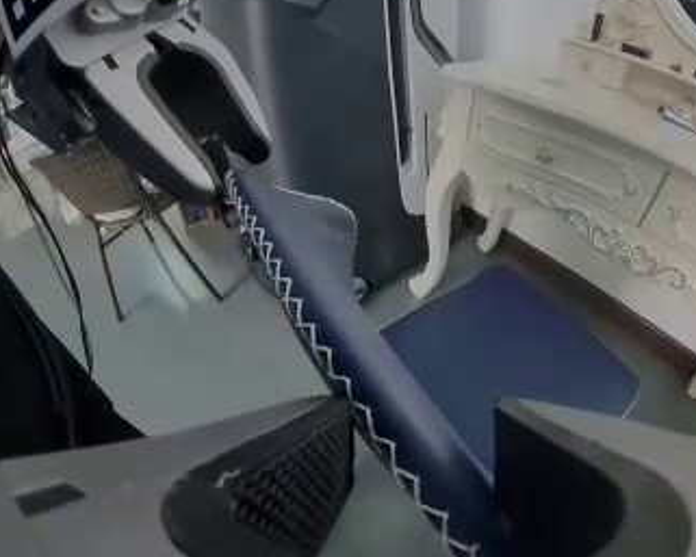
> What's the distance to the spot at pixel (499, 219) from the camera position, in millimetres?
1122mm
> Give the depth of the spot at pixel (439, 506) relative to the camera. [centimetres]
8.1cm
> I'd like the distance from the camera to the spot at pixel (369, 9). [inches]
23.0in
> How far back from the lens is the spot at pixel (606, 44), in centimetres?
51.2cm
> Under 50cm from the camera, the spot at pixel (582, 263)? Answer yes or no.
no
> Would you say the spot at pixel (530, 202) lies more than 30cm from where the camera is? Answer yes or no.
yes
